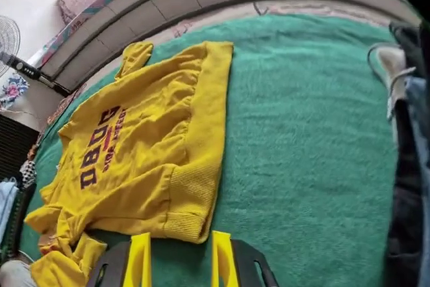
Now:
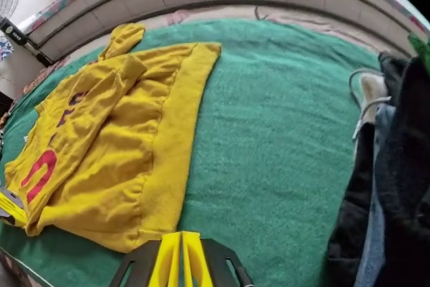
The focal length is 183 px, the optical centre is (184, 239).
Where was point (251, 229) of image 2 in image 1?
[304, 233]
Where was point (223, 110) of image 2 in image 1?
[252, 109]
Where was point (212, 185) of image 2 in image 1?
[256, 190]
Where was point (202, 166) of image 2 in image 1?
[241, 170]
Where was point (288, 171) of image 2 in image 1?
[333, 163]
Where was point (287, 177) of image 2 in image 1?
[333, 171]
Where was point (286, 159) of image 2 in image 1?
[329, 150]
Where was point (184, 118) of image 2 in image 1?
[213, 124]
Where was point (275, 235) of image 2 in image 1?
[330, 236]
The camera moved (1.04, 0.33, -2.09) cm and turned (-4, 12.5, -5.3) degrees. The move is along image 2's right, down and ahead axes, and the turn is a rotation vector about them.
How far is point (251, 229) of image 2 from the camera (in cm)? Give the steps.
In image 1: (304, 233)
Lens distortion: too large to triangulate
Estimated depth ~ 26.0 cm
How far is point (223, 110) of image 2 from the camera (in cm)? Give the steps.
In image 1: (252, 109)
Lens distortion: too large to triangulate
Estimated depth ~ 29.8 cm
